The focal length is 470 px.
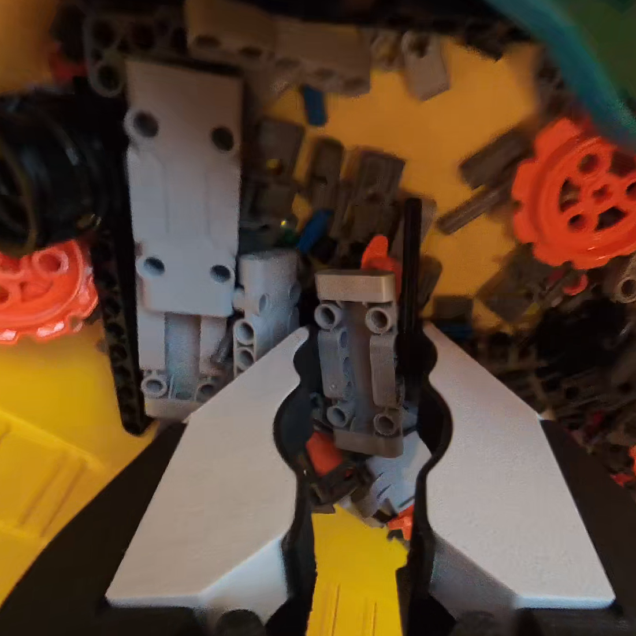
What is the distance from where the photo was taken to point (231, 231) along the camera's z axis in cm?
12.0

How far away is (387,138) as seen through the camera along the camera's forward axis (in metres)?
0.124

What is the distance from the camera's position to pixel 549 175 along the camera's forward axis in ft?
0.349

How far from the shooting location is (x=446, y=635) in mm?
158

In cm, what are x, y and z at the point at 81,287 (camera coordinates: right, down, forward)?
(-6.2, -0.6, 13.4)

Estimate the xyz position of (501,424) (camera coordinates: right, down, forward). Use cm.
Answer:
(3.7, 2.2, 8.8)

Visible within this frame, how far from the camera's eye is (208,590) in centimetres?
6.2

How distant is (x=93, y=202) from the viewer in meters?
0.111

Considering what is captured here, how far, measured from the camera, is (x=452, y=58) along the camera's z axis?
4.37 inches

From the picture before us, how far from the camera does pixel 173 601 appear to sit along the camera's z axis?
6.2 cm

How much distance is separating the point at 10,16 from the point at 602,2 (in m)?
0.110

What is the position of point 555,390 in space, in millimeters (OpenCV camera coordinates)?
(83, 26, 151)

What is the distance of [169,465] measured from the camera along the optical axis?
8.6cm
